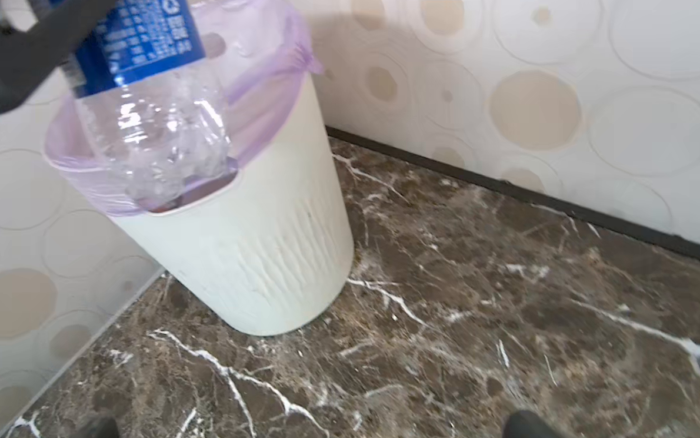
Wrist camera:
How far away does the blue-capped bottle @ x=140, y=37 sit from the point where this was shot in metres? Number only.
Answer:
0.135
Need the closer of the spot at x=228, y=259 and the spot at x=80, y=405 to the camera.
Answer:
spot at x=228, y=259
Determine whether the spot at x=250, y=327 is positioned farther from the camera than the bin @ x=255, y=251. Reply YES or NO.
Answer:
YES
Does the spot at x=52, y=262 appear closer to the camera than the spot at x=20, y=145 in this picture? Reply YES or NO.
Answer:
NO
